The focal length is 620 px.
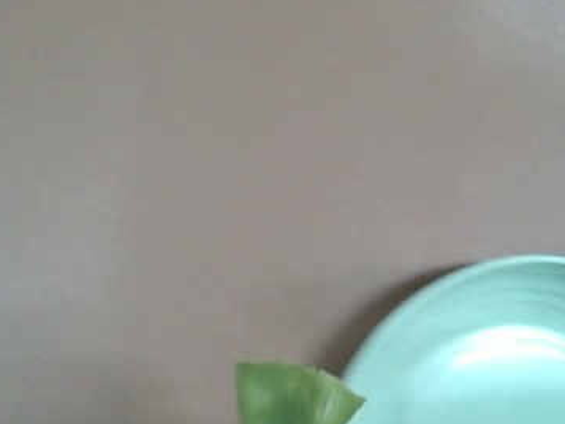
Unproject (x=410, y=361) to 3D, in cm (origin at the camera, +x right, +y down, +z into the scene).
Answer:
(5.6, 6.6, 26.1)

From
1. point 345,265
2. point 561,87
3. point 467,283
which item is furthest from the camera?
point 561,87

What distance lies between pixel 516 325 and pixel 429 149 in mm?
92

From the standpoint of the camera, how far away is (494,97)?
0.299m

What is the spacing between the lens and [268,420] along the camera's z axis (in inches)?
5.67

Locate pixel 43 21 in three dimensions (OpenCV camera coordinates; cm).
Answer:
(-10.3, -8.2, 28.3)

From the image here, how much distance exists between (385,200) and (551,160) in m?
0.087

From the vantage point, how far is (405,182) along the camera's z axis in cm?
28.9

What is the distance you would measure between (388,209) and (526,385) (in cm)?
10.4

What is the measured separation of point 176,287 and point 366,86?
12.8cm

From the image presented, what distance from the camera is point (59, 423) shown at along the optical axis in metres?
0.259

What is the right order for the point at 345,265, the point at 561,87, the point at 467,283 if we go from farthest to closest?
the point at 561,87 → the point at 345,265 → the point at 467,283

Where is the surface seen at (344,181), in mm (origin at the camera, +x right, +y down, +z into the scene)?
(29, -14, 286)

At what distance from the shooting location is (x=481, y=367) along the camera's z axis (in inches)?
10.59

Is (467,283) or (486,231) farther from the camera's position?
(486,231)

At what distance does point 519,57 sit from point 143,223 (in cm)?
19.7

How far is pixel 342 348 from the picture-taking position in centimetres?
27.4

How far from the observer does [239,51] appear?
0.290m

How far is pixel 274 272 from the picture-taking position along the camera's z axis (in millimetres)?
277

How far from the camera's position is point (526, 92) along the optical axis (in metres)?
0.301

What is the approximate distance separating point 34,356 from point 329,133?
0.163 m

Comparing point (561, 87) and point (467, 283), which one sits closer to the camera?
point (467, 283)

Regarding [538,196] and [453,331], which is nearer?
[453,331]
